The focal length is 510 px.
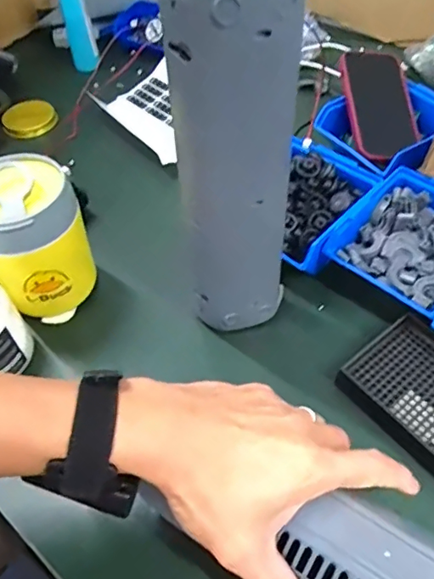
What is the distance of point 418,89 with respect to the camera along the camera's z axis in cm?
60.6

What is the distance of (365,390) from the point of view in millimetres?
418

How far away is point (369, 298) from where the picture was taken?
1.567 feet

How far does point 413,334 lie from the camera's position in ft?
1.470

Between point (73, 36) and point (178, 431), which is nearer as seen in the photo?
point (178, 431)

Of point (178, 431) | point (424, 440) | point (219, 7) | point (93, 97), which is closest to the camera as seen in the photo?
point (219, 7)

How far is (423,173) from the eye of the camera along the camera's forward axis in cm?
50.2

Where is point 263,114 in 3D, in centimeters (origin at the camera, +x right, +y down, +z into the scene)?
(2.9, -10.7, 30.5)

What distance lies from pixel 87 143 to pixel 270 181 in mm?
385

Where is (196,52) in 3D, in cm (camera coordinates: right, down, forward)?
(-1.1, -12.9, 27.0)

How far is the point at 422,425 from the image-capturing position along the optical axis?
1.318 feet

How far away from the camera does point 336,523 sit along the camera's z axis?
0.293m

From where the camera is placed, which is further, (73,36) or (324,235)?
(73,36)

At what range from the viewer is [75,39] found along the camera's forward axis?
0.791 meters

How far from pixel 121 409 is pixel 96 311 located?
0.241 m

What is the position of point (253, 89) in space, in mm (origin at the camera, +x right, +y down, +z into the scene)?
(21, -116, 288)

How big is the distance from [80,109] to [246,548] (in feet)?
1.987

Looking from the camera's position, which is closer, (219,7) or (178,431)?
(219,7)

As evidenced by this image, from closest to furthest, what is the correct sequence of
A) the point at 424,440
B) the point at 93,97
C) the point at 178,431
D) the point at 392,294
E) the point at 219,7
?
the point at 219,7 < the point at 178,431 < the point at 424,440 < the point at 392,294 < the point at 93,97

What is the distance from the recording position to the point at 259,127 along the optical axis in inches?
12.24

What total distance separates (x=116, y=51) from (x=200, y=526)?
701mm

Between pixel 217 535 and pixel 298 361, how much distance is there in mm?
228

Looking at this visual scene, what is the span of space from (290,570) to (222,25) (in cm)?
29.3
